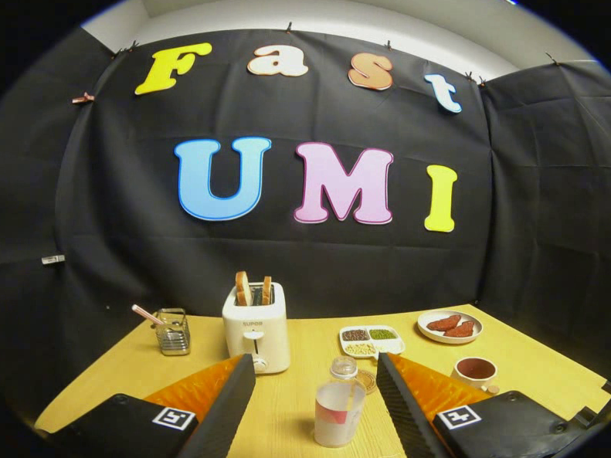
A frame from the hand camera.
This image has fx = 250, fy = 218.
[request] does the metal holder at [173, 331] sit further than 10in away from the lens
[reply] Yes
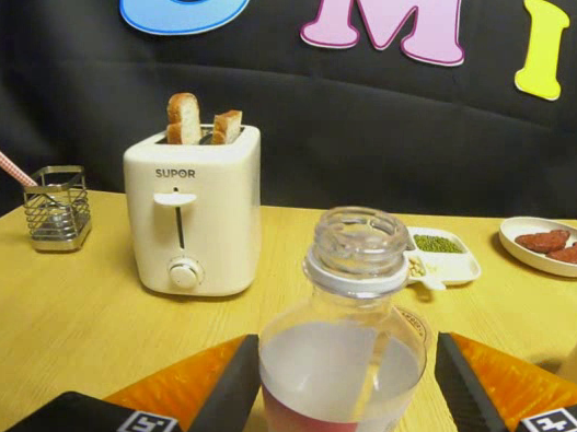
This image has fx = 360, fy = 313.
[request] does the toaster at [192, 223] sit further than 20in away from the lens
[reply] No
